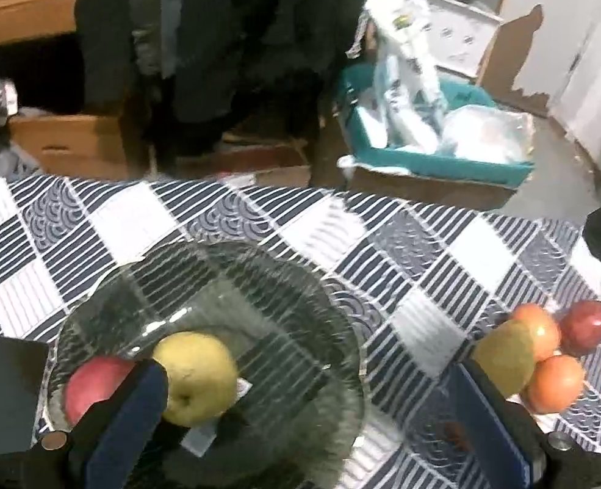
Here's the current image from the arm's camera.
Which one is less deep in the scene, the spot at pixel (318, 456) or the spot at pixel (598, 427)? the spot at pixel (318, 456)
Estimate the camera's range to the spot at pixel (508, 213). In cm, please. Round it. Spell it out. one hundred seven centimetres
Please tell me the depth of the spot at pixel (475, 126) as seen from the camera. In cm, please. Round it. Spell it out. sixty centimetres
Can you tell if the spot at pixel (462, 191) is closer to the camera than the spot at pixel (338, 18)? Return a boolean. false
